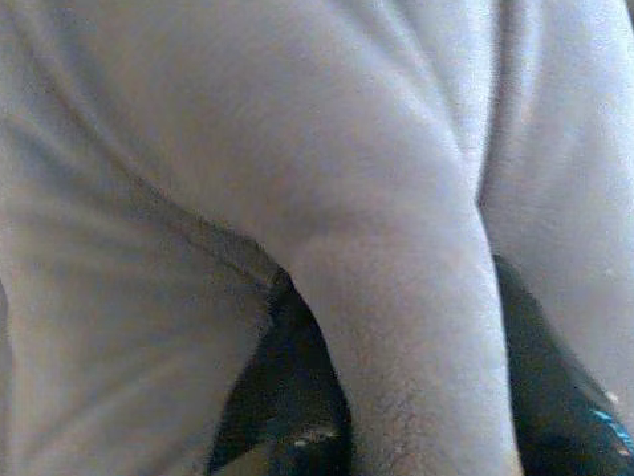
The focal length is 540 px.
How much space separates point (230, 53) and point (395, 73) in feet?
0.07

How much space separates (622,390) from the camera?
0.299 feet

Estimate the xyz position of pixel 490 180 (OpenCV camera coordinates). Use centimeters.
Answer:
(3.1, -1.0, 9.4)

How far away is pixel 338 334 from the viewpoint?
61 mm

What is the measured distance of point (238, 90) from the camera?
70 millimetres

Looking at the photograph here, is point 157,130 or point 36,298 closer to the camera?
point 157,130

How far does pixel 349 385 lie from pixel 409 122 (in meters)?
0.03

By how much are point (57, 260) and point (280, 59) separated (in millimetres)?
63

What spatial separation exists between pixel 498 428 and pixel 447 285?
16 millimetres

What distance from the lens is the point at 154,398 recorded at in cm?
10.0

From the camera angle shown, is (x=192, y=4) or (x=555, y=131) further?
(x=555, y=131)

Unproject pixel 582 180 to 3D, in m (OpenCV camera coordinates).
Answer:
(0.049, -0.011, 0.097)

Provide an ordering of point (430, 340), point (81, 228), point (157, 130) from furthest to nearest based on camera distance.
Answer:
point (81, 228)
point (157, 130)
point (430, 340)

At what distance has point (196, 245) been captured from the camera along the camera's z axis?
3.95 inches

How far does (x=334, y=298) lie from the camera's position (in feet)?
0.20

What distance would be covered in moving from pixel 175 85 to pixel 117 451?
0.208ft

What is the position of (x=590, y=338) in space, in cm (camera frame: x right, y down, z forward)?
(5.0, 1.8, 9.4)

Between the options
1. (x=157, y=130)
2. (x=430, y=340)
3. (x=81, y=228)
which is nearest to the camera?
(x=430, y=340)

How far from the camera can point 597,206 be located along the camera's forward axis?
0.316ft

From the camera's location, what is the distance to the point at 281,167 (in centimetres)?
6.8

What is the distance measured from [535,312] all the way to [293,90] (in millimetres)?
41

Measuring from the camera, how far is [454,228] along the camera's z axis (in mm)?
61

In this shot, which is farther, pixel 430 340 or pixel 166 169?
pixel 166 169
